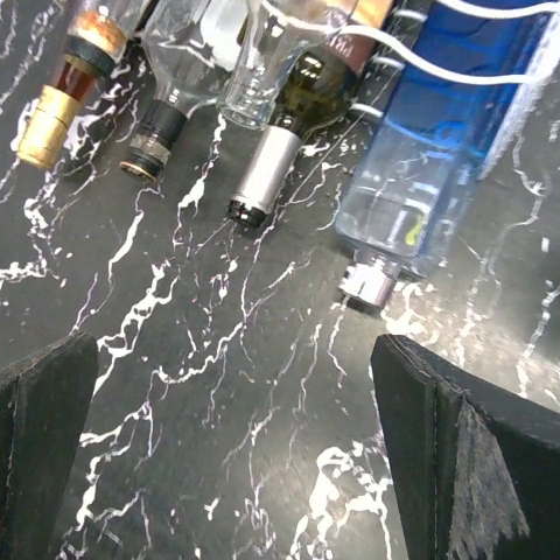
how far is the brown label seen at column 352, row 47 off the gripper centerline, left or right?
Around 0.070 metres to the right.
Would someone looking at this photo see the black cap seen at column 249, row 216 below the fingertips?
No.
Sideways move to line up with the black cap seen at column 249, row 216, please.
0.001 metres to the right to line up with the black cap seen at column 249, row 216.
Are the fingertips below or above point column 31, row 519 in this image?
The fingertips appear above point column 31, row 519 in the image.
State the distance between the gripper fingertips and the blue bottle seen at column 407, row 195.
roughly 0.210 metres
